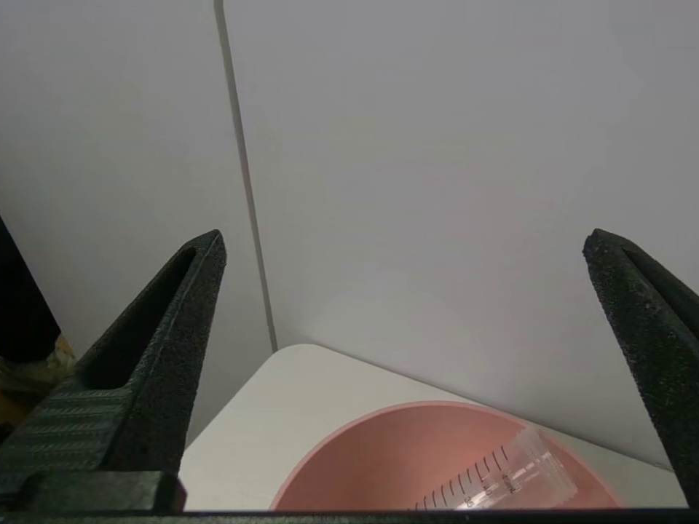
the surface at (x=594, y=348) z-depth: 252 millimeters
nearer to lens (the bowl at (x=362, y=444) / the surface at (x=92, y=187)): The bowl at (x=362, y=444)
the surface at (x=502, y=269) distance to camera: 251 millimeters
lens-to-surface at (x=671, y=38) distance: 162 millimeters
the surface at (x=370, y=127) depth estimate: 240 millimeters
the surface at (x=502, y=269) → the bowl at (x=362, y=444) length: 116 millimeters
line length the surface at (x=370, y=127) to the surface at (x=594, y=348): 170 millimeters
